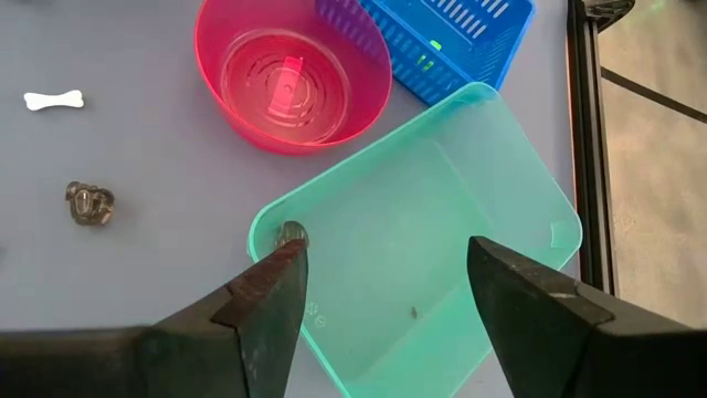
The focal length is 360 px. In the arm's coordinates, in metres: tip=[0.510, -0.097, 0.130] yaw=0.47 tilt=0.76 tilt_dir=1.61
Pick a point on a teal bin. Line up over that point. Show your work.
Teal bin: pixel (443, 254)
Spot straight below the gripper: (294, 288)
Gap right in the image ≈ 0.110 m
Gap up in the image ≈ 0.027 m
Image right, in the arm's axes = (cos(yaw), sin(yaw)) = (cos(0.47), sin(0.47)) = (0.892, 0.453)
Image up, in the arm's axes = (-sin(yaw), cos(yaw)) = (-0.453, 0.892)
Move = gap right · image right + gap up · image up = 0.110 · (0.892, 0.453) + 0.027 · (-0.453, 0.892) = (0.086, 0.074) m
Goal = tip + move = (0.510, -0.097) + (0.086, 0.074) = (0.596, -0.023) m
Distance to move = √(0.086² + 0.074²) = 0.113 m
Lined up already (within 0.02 m)? 0.113 ≥ 0.02, so no
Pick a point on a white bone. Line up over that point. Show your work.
White bone: pixel (55, 100)
Spot straight below the gripper: (294, 288)
Gap right in the image ≈ -0.140 m
Gap up in the image ≈ 0.096 m
Image right, in the arm's axes = (cos(yaw), sin(yaw)) = (cos(0.47), sin(0.47)) = (0.892, 0.453)
Image up, in the arm's axes = (-sin(yaw), cos(yaw)) = (-0.453, 0.892)
Move = gap right · image right + gap up · image up = -0.140 · (0.892, 0.453) + 0.096 · (-0.453, 0.892) = (-0.168, 0.022) m
Goal = tip + move = (0.510, -0.097) + (-0.168, 0.022) = (0.342, -0.075) m
Distance to move = √((-0.168)² + 0.022²) = 0.169 m
Lined up already (within 0.02 m)? 0.169 ≥ 0.02, so no
